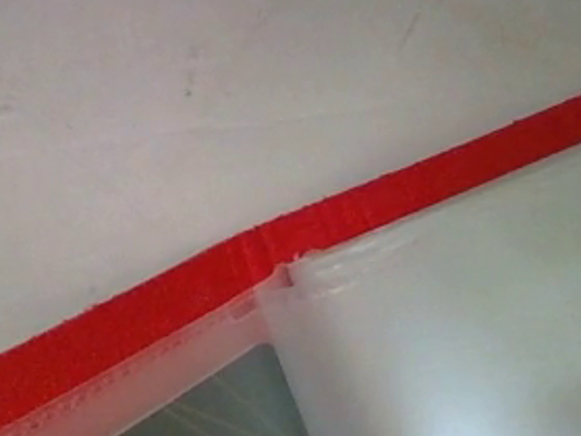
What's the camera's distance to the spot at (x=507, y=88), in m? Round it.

0.13m.

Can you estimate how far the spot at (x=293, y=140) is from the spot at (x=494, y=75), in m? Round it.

0.04m.

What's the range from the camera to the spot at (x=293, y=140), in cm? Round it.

11cm.

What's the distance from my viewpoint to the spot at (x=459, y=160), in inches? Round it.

5in.

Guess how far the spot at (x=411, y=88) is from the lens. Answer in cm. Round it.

12cm.

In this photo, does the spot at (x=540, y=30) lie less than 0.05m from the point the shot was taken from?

No.

